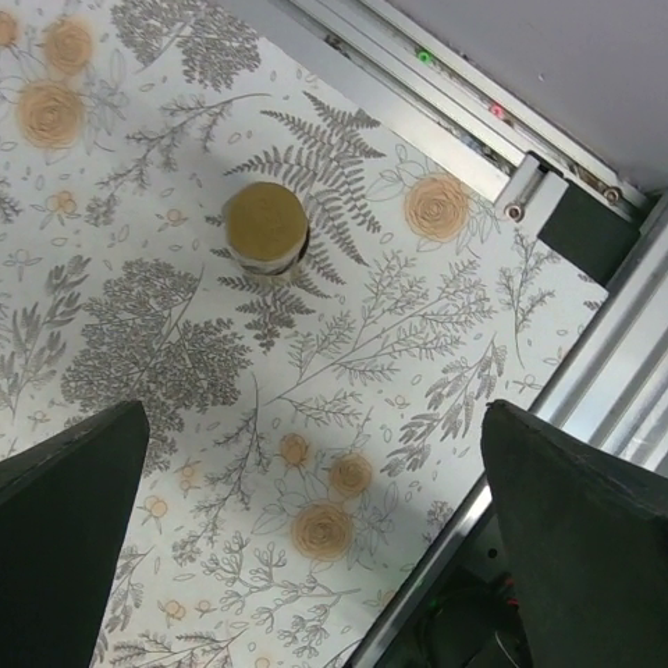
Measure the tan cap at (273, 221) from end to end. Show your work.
Actual span ≈ 2.9 cm
Edges: (226, 221), (306, 221)
Span in the image = 306 - 226 = 80 px
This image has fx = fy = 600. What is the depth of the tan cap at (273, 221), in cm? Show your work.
Distance = focal length · actual span / span in the image = 600 · 2.9 / 80 = 21.8 cm
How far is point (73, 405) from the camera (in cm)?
36.9
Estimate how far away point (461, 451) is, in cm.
38.5
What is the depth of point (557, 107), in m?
0.399
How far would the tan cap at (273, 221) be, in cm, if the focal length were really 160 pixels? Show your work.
Distance = focal length · actual span / span in the image = 160 · 2.9 / 80 = 5.8 cm
